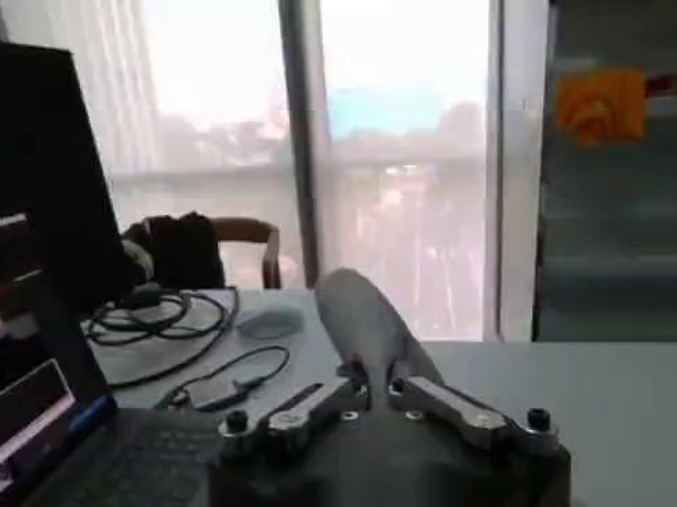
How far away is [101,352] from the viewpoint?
67.1 centimetres

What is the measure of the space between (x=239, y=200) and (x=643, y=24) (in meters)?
1.485

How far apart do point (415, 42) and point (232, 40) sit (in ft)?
2.270

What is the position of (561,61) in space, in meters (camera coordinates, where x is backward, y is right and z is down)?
(-1.339, 0.664, -0.571)

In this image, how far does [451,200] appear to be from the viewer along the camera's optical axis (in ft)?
5.509

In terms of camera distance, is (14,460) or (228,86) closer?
(14,460)

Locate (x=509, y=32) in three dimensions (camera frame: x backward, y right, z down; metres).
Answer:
(-1.344, 0.508, -0.658)

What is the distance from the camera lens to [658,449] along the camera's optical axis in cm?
39.9

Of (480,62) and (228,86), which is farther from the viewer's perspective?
(228,86)

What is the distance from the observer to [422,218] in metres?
1.725

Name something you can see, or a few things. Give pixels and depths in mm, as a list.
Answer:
- laptop (28,442): 395 mm

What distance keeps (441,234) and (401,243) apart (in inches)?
6.14

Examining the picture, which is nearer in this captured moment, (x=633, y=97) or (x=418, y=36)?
(x=633, y=97)

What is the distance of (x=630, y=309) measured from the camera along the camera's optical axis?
56.43 inches

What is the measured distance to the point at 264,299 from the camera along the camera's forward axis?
0.827m

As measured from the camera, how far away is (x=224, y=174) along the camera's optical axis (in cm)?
188.2

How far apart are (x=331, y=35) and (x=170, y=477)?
157.4 centimetres

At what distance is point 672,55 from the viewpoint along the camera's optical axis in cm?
128.5
